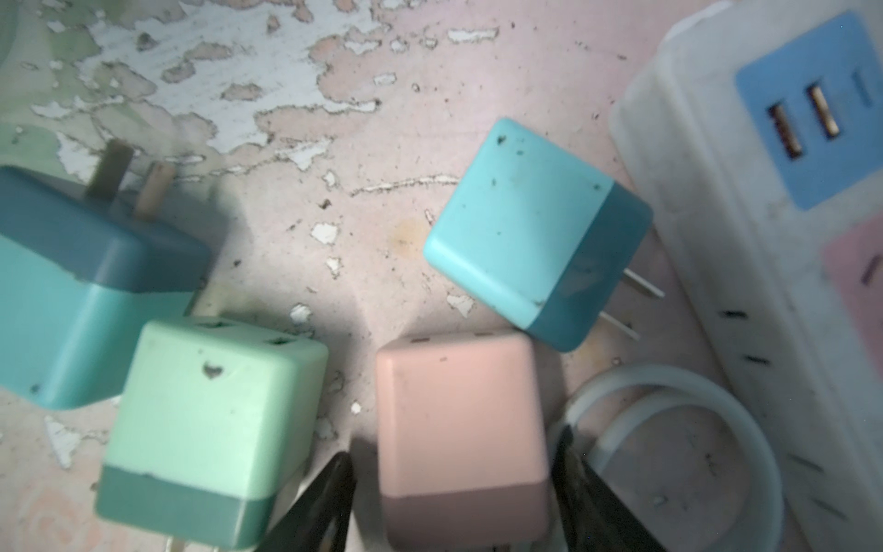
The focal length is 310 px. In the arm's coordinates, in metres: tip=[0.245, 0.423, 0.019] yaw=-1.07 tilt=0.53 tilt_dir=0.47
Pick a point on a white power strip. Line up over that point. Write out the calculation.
White power strip: at (746, 123)
Spot straight below the gripper: (448, 463)
Gap right in the image ~ 0.068 m
Gap up in the image ~ 0.084 m
Image right, in the arm's axes = (cos(yaw), sin(yaw)) = (cos(-1.07), sin(-1.07)) = (0.480, -0.877)
Image up, in the arm's axes = (-sin(yaw), cos(yaw)) = (0.877, 0.480)
Move = gap right * image right + gap up * image up = 0.068 * (0.480, -0.877) + 0.084 * (0.877, 0.480) = (0.106, -0.019) m
New position = tip + move = (0.245, 0.423) + (0.106, -0.019) = (0.351, 0.404) m
Length of the move = sqrt(0.106**2 + (-0.019)**2) = 0.108 m
Lined up before the move (within 0.02 m)? 0.108 >= 0.02, so no
